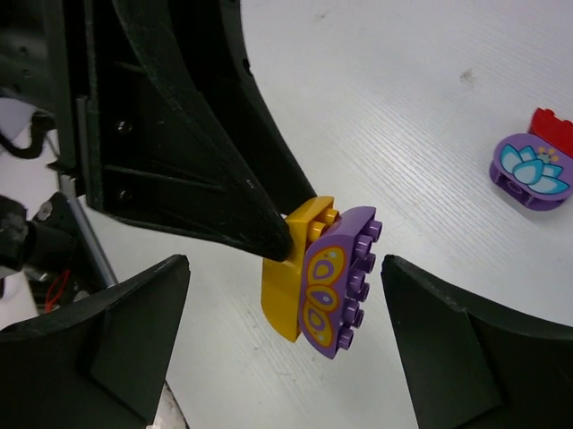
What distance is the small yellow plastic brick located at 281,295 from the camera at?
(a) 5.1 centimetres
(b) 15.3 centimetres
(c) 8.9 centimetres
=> (b)
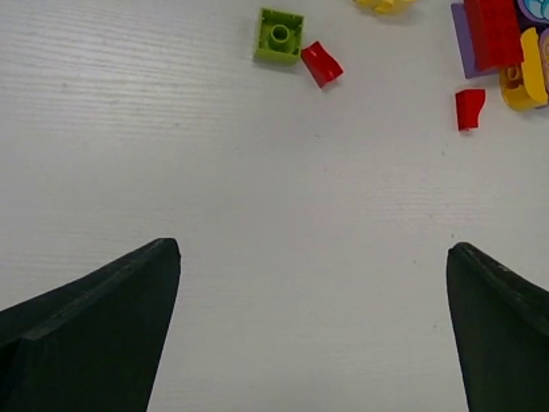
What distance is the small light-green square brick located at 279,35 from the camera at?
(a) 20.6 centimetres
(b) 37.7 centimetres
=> (b)
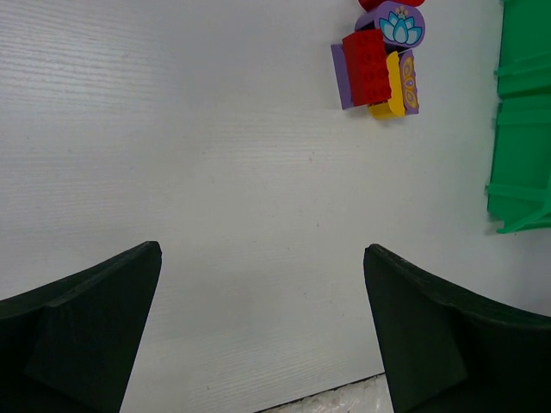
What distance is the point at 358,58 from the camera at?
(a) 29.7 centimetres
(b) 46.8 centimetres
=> (a)
